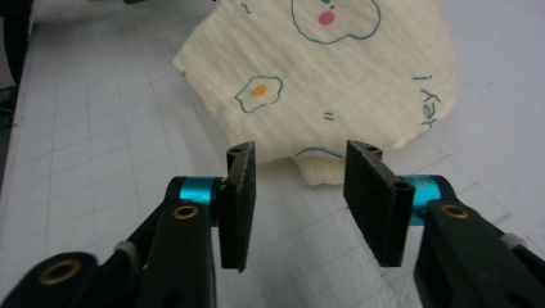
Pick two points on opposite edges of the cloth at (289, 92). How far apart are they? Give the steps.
Physical size ~ 14.1 cm
Endpoints: (198, 92), (455, 92)
Size in the image = 455 - 198 = 257 px
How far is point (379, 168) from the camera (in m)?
0.07
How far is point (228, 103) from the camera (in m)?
0.14
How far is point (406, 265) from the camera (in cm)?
12.4
